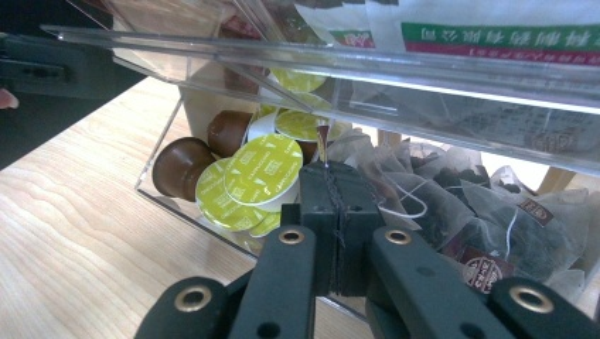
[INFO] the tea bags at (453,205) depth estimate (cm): 15.1
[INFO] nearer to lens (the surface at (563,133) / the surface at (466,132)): surface at (563,133)
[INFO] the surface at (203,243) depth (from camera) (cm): 27.8
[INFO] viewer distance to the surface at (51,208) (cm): 35.8
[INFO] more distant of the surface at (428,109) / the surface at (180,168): surface at (180,168)
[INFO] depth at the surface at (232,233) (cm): 19.3
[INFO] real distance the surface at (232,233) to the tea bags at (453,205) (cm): 12.7
